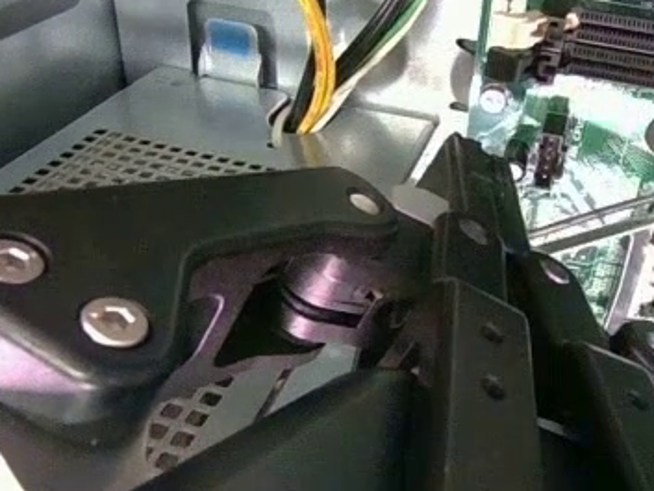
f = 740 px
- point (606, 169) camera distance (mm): 177
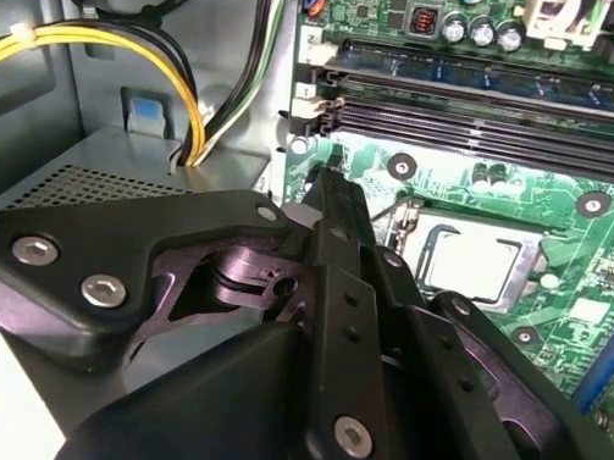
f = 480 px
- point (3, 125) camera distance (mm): 194
